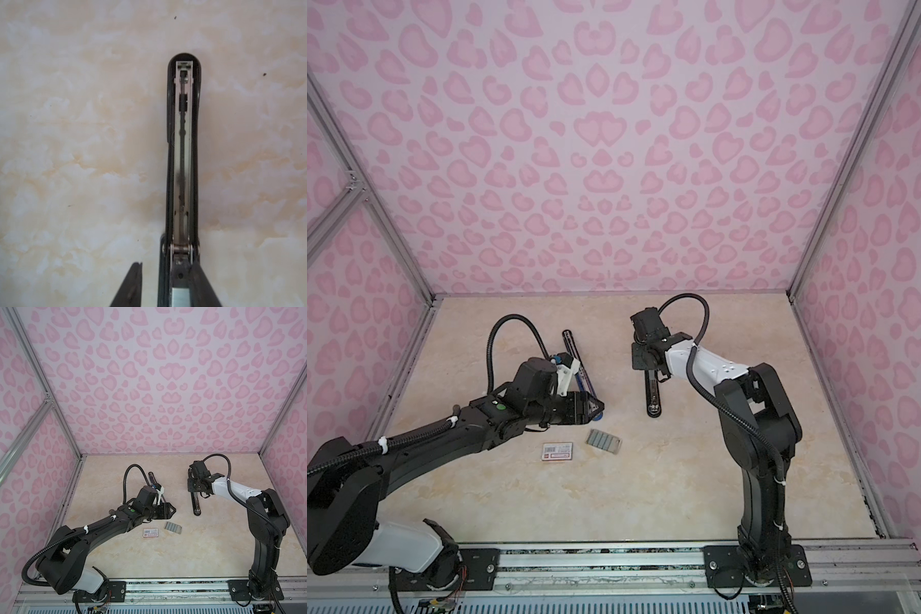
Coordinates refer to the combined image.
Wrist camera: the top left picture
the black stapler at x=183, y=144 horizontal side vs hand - right
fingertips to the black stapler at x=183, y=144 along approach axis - 0.074 m
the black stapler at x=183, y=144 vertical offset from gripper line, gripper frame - up 0.037 m
